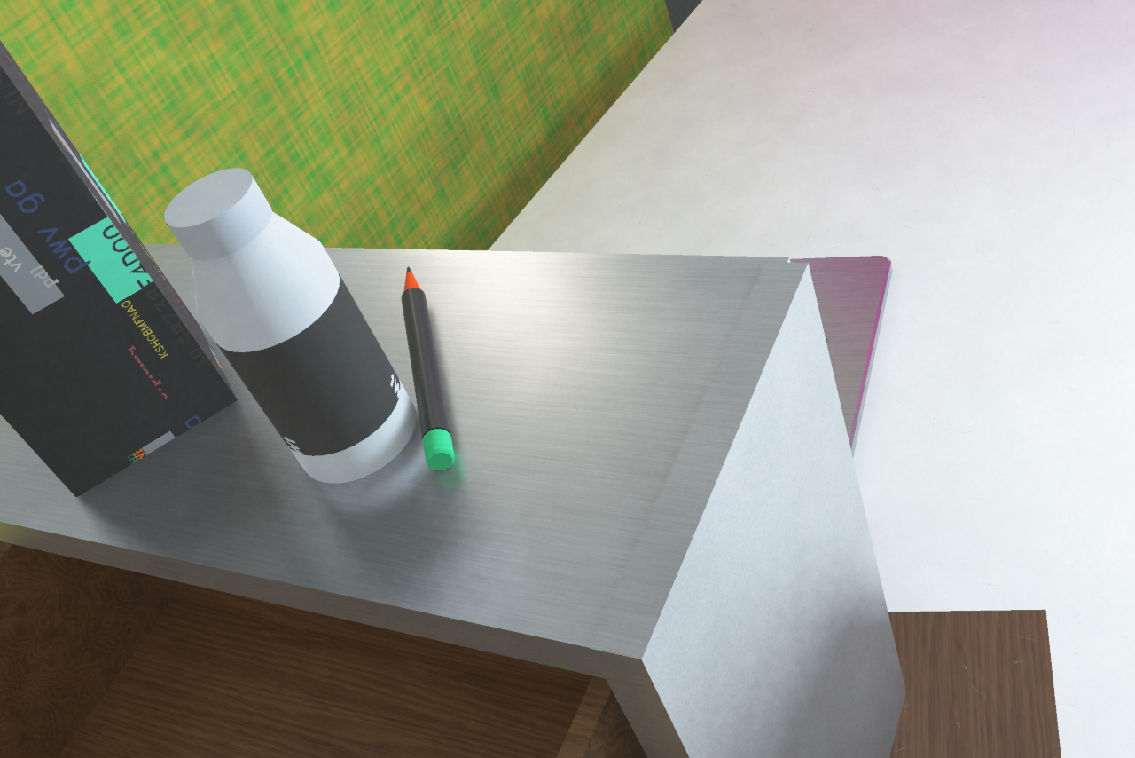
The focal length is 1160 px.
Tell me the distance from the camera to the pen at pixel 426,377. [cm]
42.7 centimeters
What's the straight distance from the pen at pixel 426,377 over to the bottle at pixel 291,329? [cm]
6.9 centimeters
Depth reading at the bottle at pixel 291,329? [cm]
37.0 centimeters
